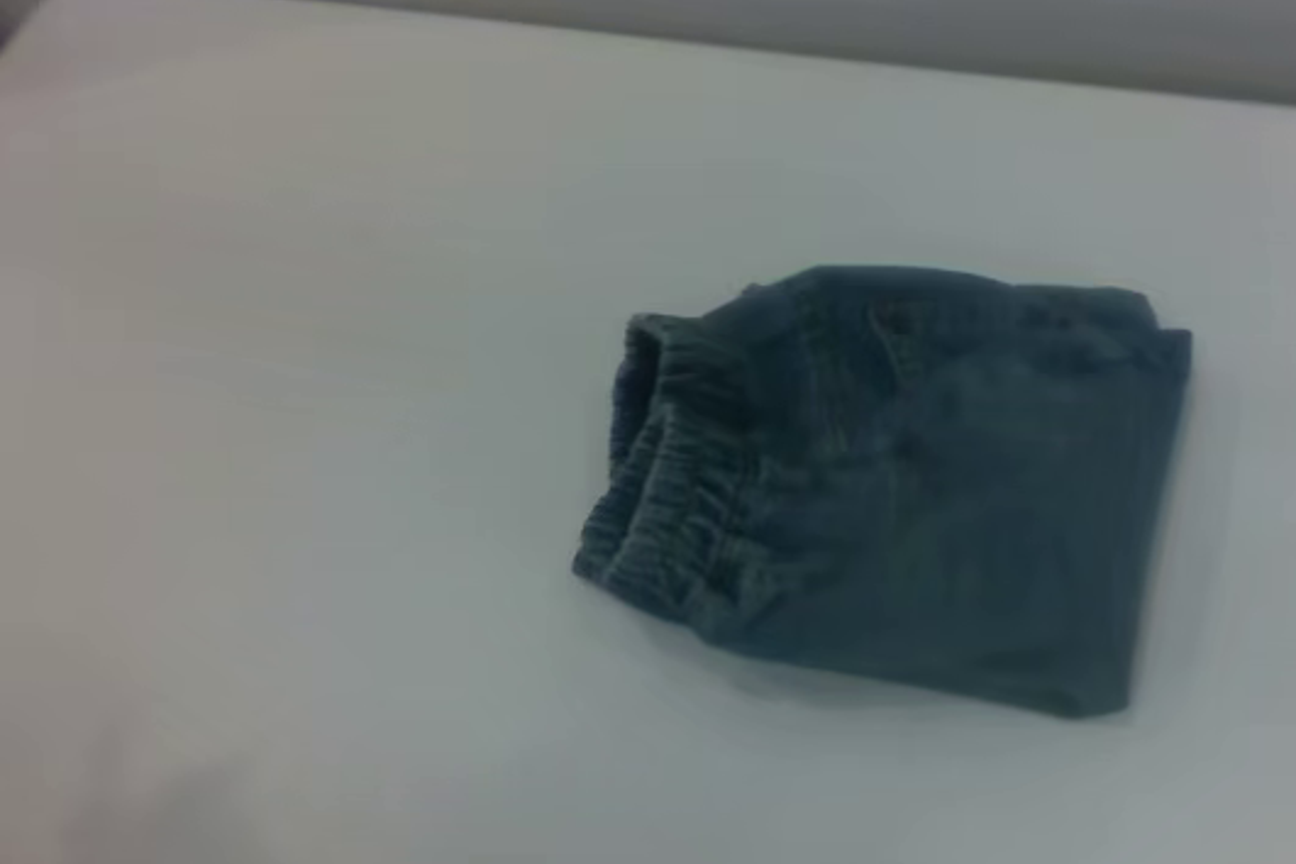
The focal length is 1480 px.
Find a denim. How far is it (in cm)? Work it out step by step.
Pixel: (892, 472)
Edges: (613, 415), (1156, 514)
Size in the image = sqrt((1156 - 613)**2 + (514 - 415)**2) = 552 px
Actual size ~ 25.7 cm
Distance from the camera = focal length * actual size / size in the image = 1480 * 25.7 / 552 = 68.9 cm
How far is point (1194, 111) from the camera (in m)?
0.76
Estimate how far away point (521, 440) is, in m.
0.78
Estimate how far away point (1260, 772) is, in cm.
58.7
